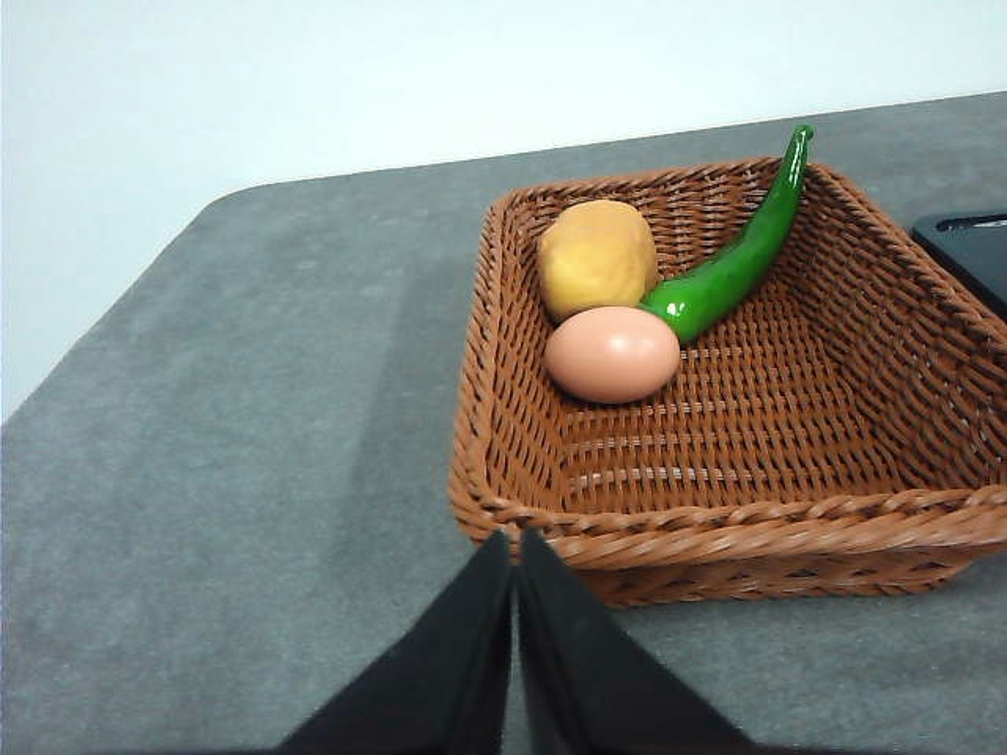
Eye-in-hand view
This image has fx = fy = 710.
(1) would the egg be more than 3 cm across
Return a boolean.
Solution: true
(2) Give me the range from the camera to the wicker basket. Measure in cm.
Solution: ~28.7 cm
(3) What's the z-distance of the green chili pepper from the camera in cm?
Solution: ~36.9 cm
